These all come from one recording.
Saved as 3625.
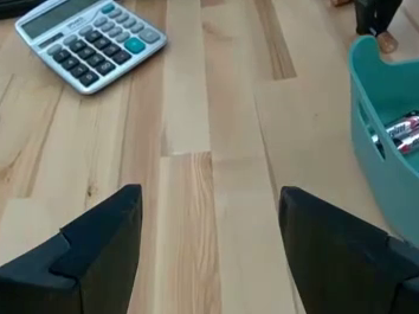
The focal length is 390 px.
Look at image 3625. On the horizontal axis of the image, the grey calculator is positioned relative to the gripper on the left.
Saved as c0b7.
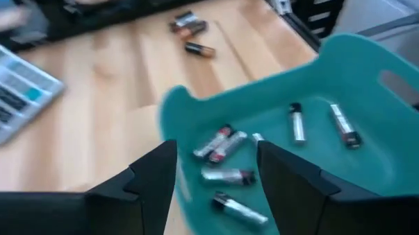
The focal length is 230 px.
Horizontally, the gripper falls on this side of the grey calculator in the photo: right
